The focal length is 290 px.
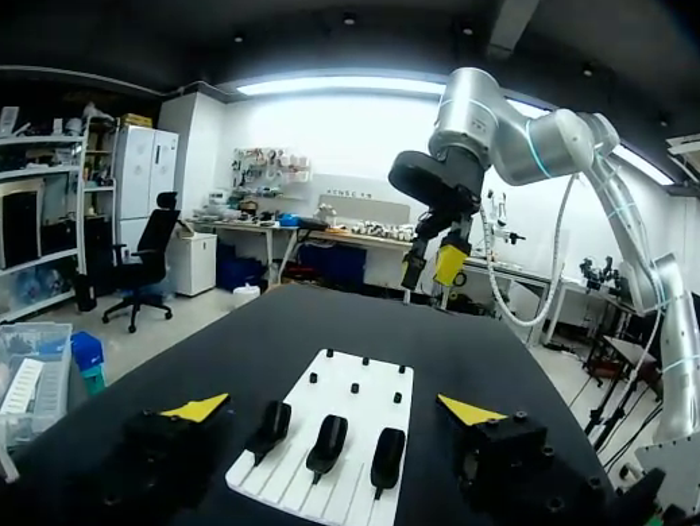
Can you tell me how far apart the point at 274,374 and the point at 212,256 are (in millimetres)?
2801

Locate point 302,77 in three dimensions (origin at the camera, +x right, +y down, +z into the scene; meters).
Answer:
(-0.490, -2.096, 2.667)

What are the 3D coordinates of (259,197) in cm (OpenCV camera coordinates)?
(-115.0, -86.4, 348.7)

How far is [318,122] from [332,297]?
10.194 feet

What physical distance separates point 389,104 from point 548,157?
3.25 metres

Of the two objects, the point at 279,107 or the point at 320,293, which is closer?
the point at 320,293

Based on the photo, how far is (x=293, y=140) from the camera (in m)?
3.33

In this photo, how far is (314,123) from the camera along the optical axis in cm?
325.4

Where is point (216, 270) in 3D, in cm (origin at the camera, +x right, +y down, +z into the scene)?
(-149.9, 5.7, 296.4)

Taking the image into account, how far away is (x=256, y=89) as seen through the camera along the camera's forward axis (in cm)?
290.4

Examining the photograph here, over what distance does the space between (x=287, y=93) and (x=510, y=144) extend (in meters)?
3.75

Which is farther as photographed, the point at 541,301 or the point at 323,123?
the point at 323,123

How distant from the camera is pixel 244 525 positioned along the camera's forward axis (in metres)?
0.15

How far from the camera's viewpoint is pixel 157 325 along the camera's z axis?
190.8 centimetres

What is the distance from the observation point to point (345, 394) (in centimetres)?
35.3

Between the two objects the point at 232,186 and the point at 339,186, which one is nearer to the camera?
the point at 339,186

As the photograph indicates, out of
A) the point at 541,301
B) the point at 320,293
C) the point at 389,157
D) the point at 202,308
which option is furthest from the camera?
the point at 389,157

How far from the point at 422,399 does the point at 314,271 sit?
2717 millimetres

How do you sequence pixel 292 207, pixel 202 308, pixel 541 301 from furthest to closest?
pixel 292 207 → pixel 202 308 → pixel 541 301

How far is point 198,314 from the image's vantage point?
222.6 centimetres

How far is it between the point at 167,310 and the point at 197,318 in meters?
0.28

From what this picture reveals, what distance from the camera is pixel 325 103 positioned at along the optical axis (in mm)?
3199

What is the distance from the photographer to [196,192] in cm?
330.2
